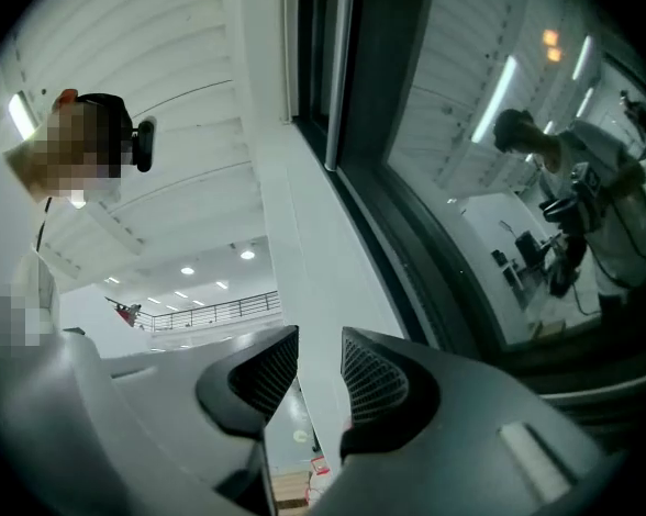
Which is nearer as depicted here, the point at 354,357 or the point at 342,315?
the point at 354,357

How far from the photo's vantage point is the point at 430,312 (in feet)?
0.88

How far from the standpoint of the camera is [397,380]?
58 millimetres

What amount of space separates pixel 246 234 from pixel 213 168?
2.458 ft

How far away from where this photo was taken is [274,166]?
58.6cm

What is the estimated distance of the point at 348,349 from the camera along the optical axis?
3.71 inches

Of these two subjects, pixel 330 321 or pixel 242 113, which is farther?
pixel 242 113

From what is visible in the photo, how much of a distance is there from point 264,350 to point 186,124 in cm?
154.4

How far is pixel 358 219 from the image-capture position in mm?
417

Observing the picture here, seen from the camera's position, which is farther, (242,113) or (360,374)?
(242,113)

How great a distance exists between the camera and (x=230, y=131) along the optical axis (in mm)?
949

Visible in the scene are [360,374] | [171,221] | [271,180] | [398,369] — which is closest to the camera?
[398,369]

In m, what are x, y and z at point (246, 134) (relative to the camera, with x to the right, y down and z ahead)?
(-0.566, -0.913, 0.975)

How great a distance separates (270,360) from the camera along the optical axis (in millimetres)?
73

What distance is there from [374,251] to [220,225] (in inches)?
72.09

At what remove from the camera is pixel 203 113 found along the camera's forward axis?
752 mm

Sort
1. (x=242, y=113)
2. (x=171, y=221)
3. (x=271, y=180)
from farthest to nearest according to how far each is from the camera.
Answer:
(x=171, y=221) > (x=242, y=113) > (x=271, y=180)

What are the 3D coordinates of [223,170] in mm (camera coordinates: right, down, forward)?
(-876, -762, 1210)

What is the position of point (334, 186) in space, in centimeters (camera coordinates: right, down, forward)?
(3.7, -22.7, 49.4)

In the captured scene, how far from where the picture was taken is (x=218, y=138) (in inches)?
37.94

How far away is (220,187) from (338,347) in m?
1.66

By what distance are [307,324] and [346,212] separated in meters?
0.31

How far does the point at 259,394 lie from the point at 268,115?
1165 mm
